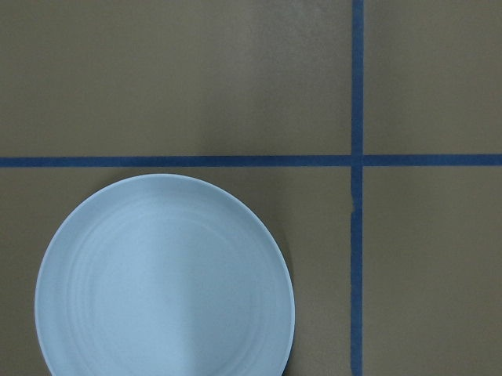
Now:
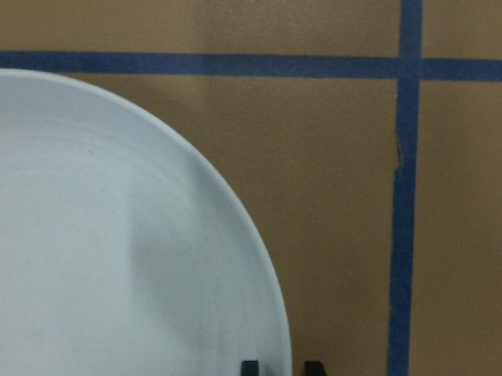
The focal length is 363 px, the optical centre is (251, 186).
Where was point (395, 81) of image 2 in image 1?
[349, 167]
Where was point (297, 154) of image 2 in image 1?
[300, 206]
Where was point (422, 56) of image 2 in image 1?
[363, 153]
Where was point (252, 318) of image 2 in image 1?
[278, 290]
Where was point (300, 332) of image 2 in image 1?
[304, 299]
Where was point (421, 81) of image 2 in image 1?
[363, 166]
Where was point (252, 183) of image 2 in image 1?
[277, 222]
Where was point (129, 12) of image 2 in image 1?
[212, 135]
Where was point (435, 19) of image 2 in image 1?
[370, 135]
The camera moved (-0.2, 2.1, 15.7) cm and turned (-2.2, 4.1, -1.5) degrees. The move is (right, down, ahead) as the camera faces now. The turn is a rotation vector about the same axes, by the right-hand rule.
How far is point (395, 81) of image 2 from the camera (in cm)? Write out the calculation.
In image 1: (349, 167)
Lens distortion: small
With the camera's turn undone = (349, 167) rotated by (2.2, -4.1, 1.5) degrees = (322, 156)
Parallax in y = 156 - 81 = 75 px
Pixels from centre = 156 - 186 = -30 px
Depth = (focal length * move down - pixels from centre * move ahead) / parallax = (363 * 2.1 - (-30) * 15.7) / 75 = (762.3 - (-471)) / 75 = 1233.3 / 75 = 16.4 cm
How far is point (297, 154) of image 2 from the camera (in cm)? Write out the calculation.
In image 1: (300, 206)
Lens distortion: small
With the camera's turn undone = (300, 206) rotated by (2.2, -4.1, 1.5) degrees = (273, 193)
Parallax in y = 193 - 154 = 39 px
Pixels from centre = 193 - 186 = 7 px
Depth = (focal length * move down - pixels from centre * move ahead) / parallax = (363 * 2.1 - 7 * 15.7) / 39 = (762.3 - 109.9) / 39 = 652.4 / 39 = 16.7 cm
